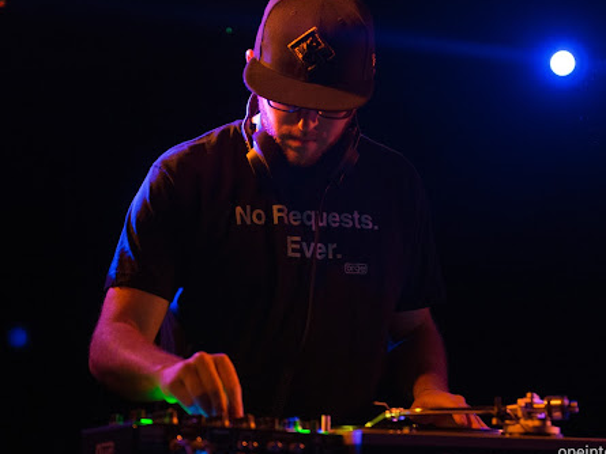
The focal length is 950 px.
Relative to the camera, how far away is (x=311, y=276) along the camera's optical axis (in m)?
2.87

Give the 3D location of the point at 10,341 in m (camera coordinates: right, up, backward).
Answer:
(-1.37, -0.54, -4.44)

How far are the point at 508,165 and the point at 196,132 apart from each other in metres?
1.80

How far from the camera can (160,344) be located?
3.06 m

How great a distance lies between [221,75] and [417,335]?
82.6 inches

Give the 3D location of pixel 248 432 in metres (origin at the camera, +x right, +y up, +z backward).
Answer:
(-0.10, -0.38, -1.78)

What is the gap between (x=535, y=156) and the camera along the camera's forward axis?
537 centimetres

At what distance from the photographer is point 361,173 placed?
315 cm

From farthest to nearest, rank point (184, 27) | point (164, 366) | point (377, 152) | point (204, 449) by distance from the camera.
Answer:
point (184, 27) > point (377, 152) > point (164, 366) > point (204, 449)

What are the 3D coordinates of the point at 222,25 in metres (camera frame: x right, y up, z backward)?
(-0.40, 1.01, -4.75)

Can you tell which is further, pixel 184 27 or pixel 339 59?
pixel 184 27

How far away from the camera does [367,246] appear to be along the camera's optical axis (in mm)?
3013

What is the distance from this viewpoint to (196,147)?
9.83ft

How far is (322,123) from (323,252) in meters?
0.40

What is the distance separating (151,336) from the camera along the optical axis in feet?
8.65

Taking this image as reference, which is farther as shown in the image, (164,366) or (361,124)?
(361,124)

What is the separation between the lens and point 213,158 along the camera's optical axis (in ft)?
9.74

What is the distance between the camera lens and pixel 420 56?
17.1 ft

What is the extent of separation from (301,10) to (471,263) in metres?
2.80

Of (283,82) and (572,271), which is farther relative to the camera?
(572,271)

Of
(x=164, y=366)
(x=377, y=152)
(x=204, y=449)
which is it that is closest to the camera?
(x=204, y=449)

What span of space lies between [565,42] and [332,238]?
290 cm

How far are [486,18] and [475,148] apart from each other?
2.36ft
